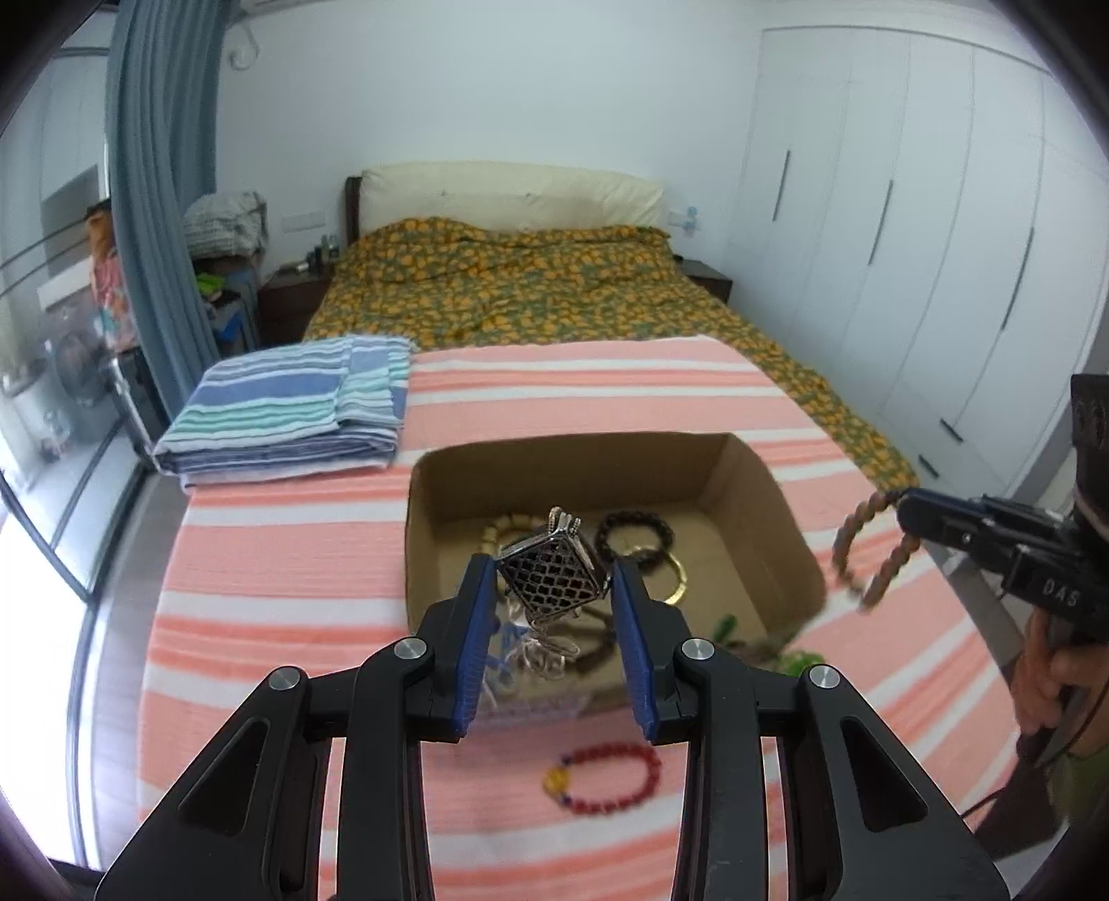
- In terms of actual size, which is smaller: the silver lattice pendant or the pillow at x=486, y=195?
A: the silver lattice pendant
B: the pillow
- A
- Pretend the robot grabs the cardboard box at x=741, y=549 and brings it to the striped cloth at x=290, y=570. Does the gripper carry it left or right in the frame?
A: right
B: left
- B
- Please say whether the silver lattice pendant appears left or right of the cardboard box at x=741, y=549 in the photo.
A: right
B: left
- B
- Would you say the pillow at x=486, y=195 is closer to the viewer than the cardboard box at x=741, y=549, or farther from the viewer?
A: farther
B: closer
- A
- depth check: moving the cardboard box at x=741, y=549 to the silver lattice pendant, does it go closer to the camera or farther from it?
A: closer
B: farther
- A
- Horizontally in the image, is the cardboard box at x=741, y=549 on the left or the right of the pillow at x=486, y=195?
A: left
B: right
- B
